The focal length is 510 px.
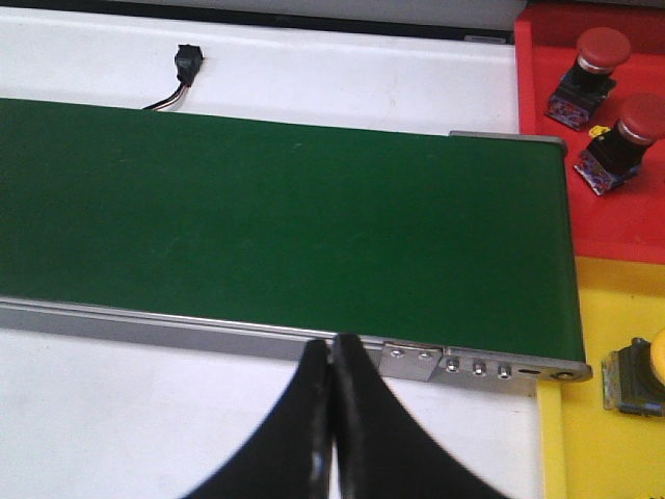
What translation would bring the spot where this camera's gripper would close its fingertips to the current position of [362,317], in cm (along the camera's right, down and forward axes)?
(1.6, 1.4, 17.8)

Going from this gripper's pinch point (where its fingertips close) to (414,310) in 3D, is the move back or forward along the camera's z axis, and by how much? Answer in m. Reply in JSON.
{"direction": "forward", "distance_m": 0.180}

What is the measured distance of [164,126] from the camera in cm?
36.4

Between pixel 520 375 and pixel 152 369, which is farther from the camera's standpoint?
pixel 152 369

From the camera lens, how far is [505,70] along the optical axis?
0.477 meters

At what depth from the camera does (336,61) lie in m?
0.488

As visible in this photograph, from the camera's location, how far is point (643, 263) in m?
0.347

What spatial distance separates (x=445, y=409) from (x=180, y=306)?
18.2 centimetres

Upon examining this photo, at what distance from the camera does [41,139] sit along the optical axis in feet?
1.185

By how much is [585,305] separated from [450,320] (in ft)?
0.441

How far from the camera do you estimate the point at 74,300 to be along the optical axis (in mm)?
304

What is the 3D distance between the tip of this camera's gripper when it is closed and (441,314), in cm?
18.9

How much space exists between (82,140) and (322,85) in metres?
0.214

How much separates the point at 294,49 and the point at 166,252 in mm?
270

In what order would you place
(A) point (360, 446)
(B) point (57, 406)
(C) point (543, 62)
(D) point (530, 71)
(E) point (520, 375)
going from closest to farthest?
(A) point (360, 446) → (E) point (520, 375) → (B) point (57, 406) → (D) point (530, 71) → (C) point (543, 62)

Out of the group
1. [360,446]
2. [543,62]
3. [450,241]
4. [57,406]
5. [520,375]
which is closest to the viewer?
[360,446]

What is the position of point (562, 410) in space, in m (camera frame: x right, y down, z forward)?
(0.151, 0.111, 0.333)

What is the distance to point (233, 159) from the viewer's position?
34.9 cm

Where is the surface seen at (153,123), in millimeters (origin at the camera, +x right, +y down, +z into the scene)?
(-125, -81, 365)

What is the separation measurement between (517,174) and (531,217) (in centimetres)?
3.3

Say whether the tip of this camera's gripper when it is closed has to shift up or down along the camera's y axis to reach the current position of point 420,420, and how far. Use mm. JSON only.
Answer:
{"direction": "down", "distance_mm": 87}

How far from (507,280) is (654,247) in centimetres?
12.6

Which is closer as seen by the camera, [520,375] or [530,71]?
[520,375]

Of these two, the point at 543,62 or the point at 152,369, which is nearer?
the point at 152,369

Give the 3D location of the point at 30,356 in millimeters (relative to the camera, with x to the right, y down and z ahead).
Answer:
(-209, 83, 361)

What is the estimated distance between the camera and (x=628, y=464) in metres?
0.316

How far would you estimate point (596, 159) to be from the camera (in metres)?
0.391
